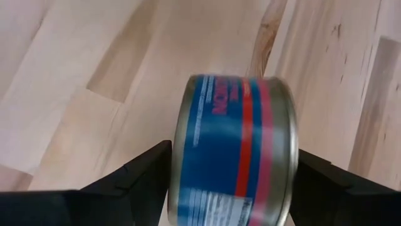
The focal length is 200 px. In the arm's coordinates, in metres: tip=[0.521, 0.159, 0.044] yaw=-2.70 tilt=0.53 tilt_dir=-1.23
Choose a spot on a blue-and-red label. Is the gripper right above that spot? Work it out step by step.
Blue-and-red label: pixel (235, 150)
Where the gripper would land: (224, 147)
Gap right in the picture ≈ -0.001 m
Gap up in the picture ≈ 0.000 m
Picture right, in the arm's axes = (cos(yaw), sin(yaw)) = (cos(-2.70), sin(-2.70)) = (-0.904, -0.427)
Picture up, in the arm's axes = (-sin(yaw), cos(yaw)) = (0.427, -0.904)
Move = gap right * picture right + gap up * picture up = -0.001 * (-0.904, -0.427) + 0.000 * (0.427, -0.904) = (0.001, 0.000) m
Goal = tip + move = (0.521, 0.159) + (0.001, 0.000) = (0.522, 0.159) m
Length of the move = sqrt(0.001^2 + 0.000^2) = 0.001 m
Lined up (within 0.02 m)? 0.001 < 0.02, so yes
